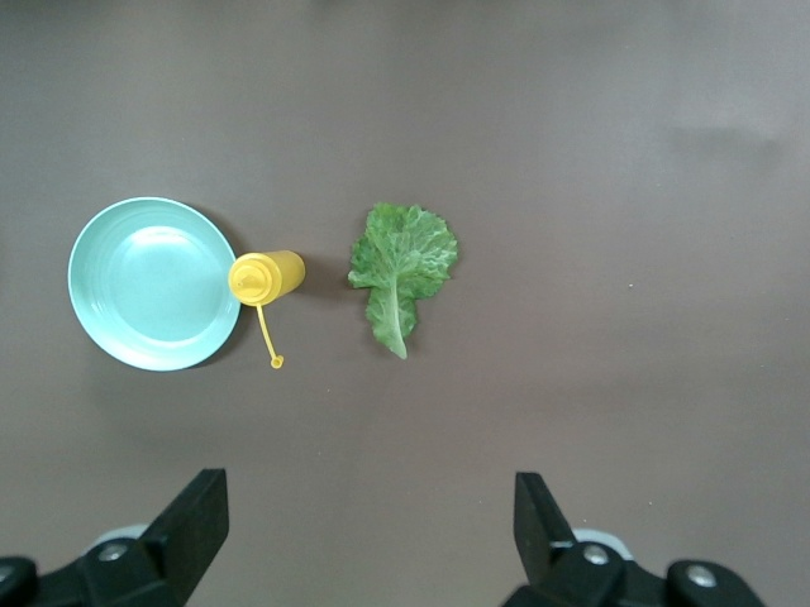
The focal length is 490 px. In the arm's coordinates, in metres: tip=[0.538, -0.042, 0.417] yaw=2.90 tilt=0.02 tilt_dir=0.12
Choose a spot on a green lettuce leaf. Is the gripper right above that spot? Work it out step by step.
Green lettuce leaf: at (406, 252)
Where the gripper would land: (402, 314)
Gap right in the image ≈ 0.006 m
Gap up in the image ≈ 0.072 m
Image right, in the arm's axes = (cos(yaw), sin(yaw)) = (cos(2.90), sin(2.90)) = (-0.971, 0.239)
Image up, in the arm's axes = (-sin(yaw), cos(yaw)) = (-0.239, -0.971)
Move = gap right · image right + gap up · image up = 0.006 · (-0.971, 0.239) + 0.072 · (-0.239, -0.971) = (-0.023, -0.068) m
New position = tip + move = (0.538, -0.042) + (-0.023, -0.068) = (0.515, -0.110) m
Distance to move = √((-0.023)² + (-0.068)²) = 0.072 m
Lined up (within 0.02 m)? 0.072 ≥ 0.02, so no
